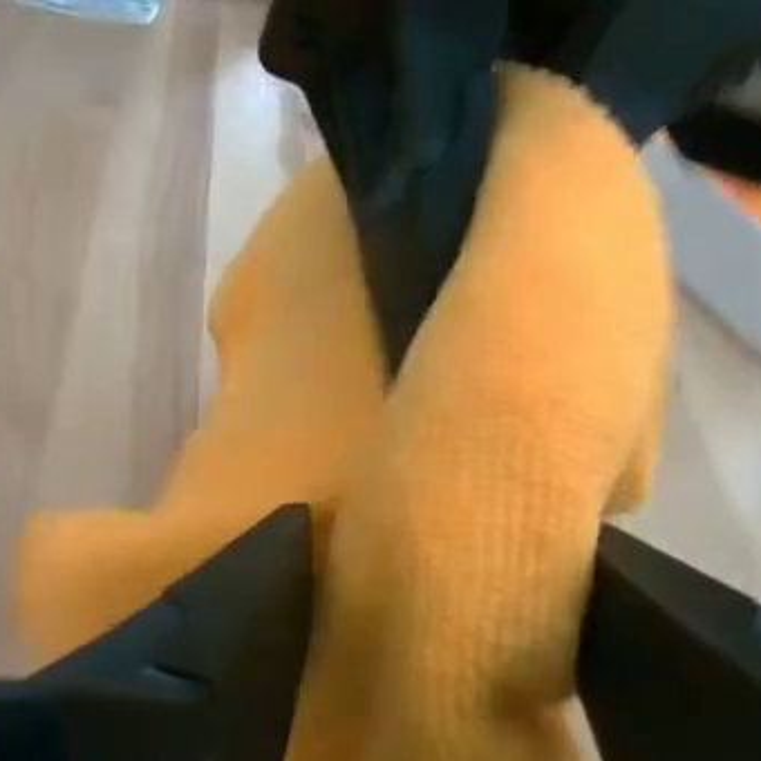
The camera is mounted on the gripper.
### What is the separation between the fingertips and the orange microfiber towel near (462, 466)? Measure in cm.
Around 2.5 centimeters to the orange microfiber towel near (462, 466).

